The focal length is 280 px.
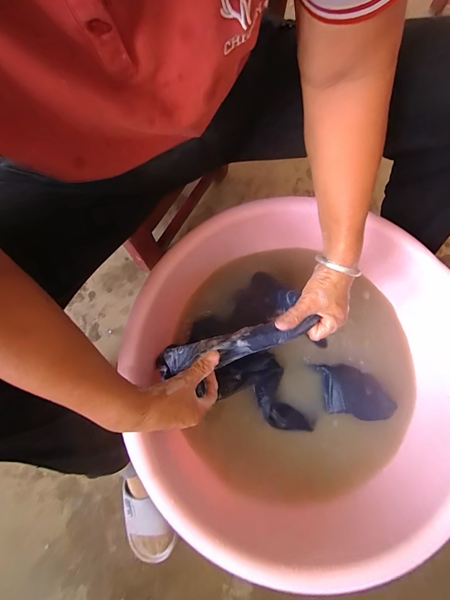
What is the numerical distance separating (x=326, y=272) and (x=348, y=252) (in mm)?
37

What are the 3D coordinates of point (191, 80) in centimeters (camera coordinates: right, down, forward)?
(-2.6, -16.9, 21.1)

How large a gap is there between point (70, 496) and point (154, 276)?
18.48 inches

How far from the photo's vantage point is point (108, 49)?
177 mm

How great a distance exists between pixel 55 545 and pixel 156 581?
20.0cm

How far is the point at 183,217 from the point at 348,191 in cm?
44.3

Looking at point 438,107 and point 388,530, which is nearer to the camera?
point 438,107

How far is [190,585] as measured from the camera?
549mm

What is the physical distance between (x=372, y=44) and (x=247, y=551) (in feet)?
1.912

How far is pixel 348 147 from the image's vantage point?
289mm

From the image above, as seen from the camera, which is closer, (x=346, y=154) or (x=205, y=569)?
(x=346, y=154)

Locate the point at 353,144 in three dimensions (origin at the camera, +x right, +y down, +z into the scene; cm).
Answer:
(13.5, -16.3, 28.6)

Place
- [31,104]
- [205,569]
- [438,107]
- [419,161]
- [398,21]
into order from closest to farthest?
[31,104]
[398,21]
[438,107]
[419,161]
[205,569]

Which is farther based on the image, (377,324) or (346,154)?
(377,324)

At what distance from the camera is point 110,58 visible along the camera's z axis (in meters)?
0.183

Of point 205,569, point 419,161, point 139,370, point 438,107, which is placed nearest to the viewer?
point 438,107

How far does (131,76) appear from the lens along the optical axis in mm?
199

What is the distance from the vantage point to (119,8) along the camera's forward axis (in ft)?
0.524

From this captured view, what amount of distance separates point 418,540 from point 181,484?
1.076 ft

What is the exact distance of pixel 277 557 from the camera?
1.285 ft

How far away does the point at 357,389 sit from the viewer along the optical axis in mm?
528

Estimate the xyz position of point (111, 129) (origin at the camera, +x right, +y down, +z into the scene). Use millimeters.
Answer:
(-92, -139, 226)

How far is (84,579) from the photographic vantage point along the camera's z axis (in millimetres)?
551
